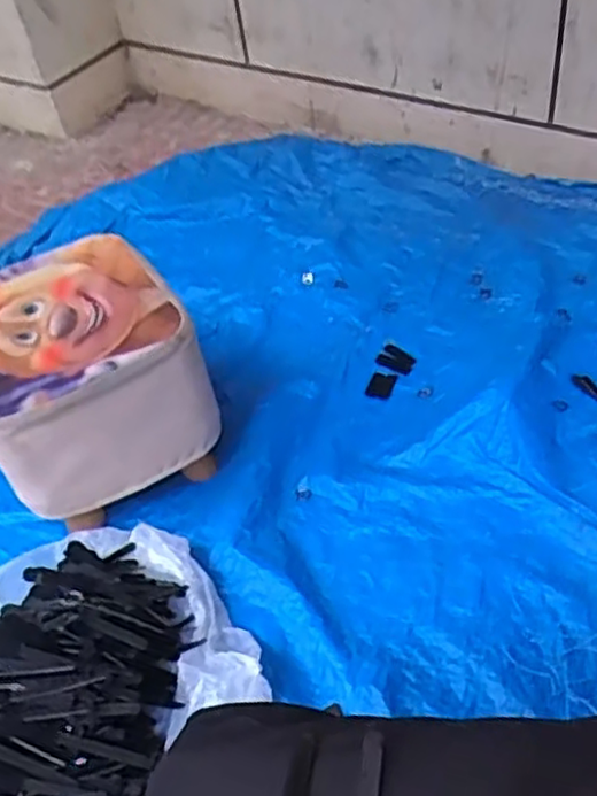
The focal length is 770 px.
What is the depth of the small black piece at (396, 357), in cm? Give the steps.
Edge pixels: (379, 352), (414, 367)
True size: about 5.7 cm
Size in the image = sqrt((414 - 379)^2 + (367 - 352)^2) = 38 px
Distance = focal length * true size / size in the image = 770 * 5.7 / 38 = 115.5 cm
